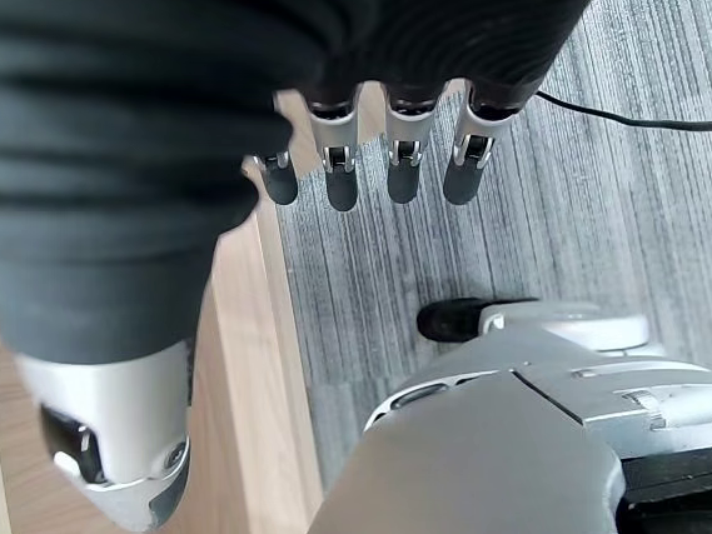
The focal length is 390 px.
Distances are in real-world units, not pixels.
- the spot at pixel 646,23 to the spot at pixel 493,201 straight line: 29.6 centimetres
- camera range to the spot at pixel 493,201: 61.1 centimetres
- the spot at pixel 371,459 depth from viewpoint: 11.7 centimetres
- the spot at pixel 512,514 camera distance: 7.6 centimetres
- foreground pick, the spot at pixel 646,23 vs the spot at pixel 169,454: the spot at pixel 169,454
- farther item, the spot at pixel 670,345 vs the spot at pixel 378,492: the spot at pixel 670,345
